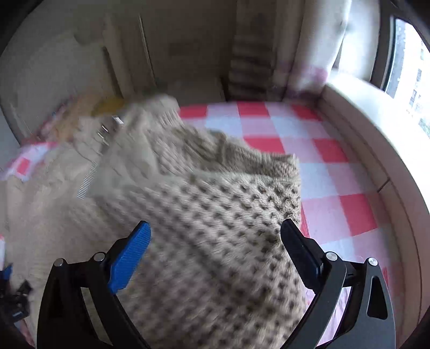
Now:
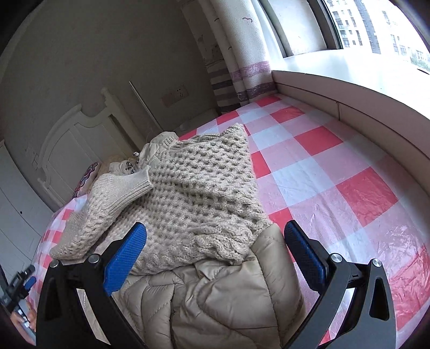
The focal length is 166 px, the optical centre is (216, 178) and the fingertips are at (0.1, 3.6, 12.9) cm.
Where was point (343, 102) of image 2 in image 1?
[395, 187]
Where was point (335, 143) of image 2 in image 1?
[371, 226]
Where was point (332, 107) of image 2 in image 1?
[378, 175]
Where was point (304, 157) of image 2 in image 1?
[345, 236]
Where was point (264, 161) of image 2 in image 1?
[306, 223]
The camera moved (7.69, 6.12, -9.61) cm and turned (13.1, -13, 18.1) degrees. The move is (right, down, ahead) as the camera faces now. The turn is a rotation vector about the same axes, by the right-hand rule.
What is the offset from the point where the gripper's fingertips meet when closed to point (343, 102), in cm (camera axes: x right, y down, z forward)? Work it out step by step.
Same point in image 1: (395, 187)
Lens distortion: too large to triangulate
Depth ≈ 15.9 cm
Right of the camera ≈ 17.4 cm
Down from the camera ≈ -10.3 cm
Offset = (right, down, depth) − fingertips = (17.4, -10.3, 15.9) − (0.1, 3.6, 12.9) = (17.3, -13.9, 3.0) cm
Between the fingers? no
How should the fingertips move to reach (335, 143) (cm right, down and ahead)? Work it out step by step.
Same point in image 1: (371, 226)
Lens distortion: too large to triangulate
Depth ≈ 17.1 cm
Right of the camera ≈ 15.3 cm
Down from the camera ≈ -4.5 cm
Offset = (right, down, depth) − fingertips = (15.3, -4.5, 17.1) − (0.1, 3.6, 12.9) = (15.2, -8.1, 4.2) cm
Between the fingers? no
